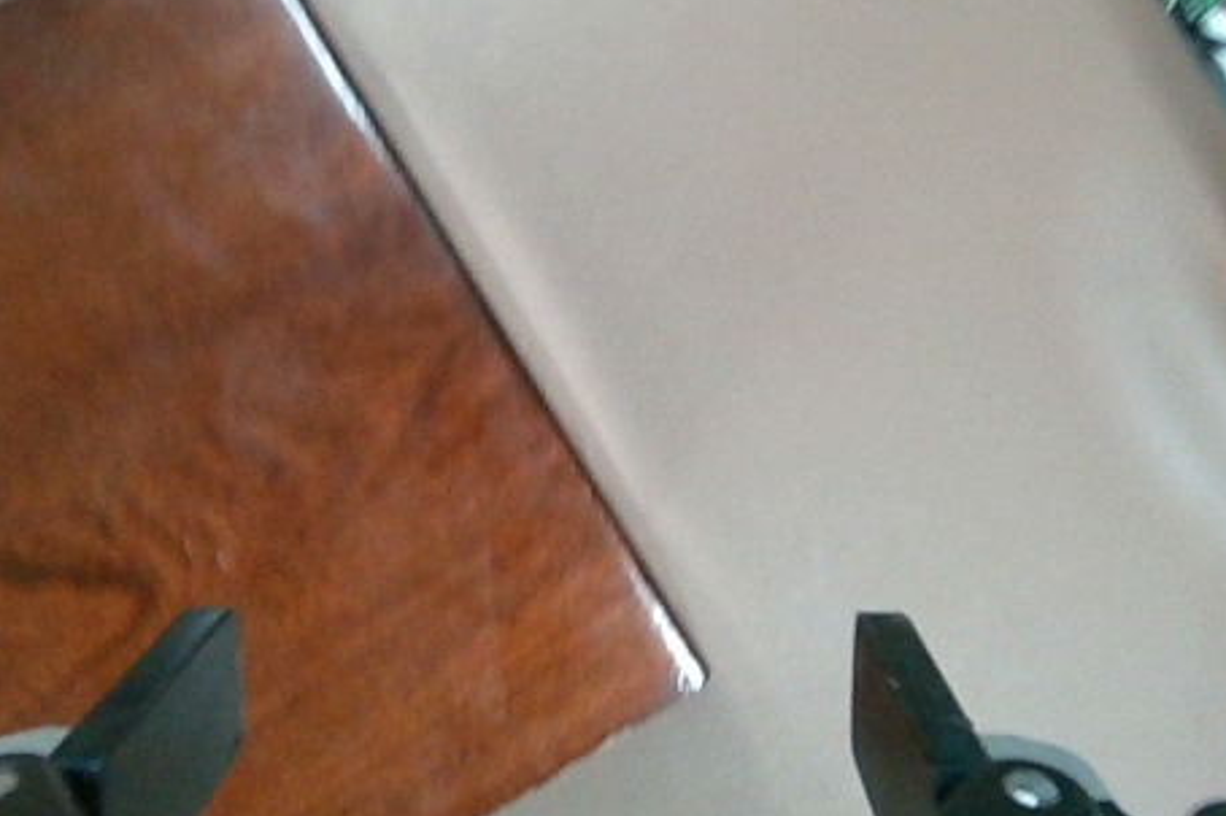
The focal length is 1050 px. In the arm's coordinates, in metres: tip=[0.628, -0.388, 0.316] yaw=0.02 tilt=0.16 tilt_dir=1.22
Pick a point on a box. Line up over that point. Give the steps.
Box: at (147, 422)
Spot straight below the gripper: (549, 531)
Gap right in the image: about -0.105 m
Gap up in the image: about 0.031 m
Image right, in the arm's axes = (cos(yaw), sin(yaw)) = (cos(0.02), sin(0.02)) = (1.000, 0.020)
Image up, in the arm's axes = (-sin(yaw), cos(yaw)) = (-0.020, 1.000)
Move = gap right * image right + gap up * image up = -0.105 * (1.000, 0.020) + 0.031 * (-0.020, 1.000) = (-0.106, 0.029) m
New position = tip + move = (0.628, -0.388) + (-0.106, 0.029) = (0.522, -0.359) m
Distance to move = sqrt((-0.106)^2 + 0.029^2) = 0.110 m
Lined up already (within 0.02 m)? 0.110 >= 0.02, so no
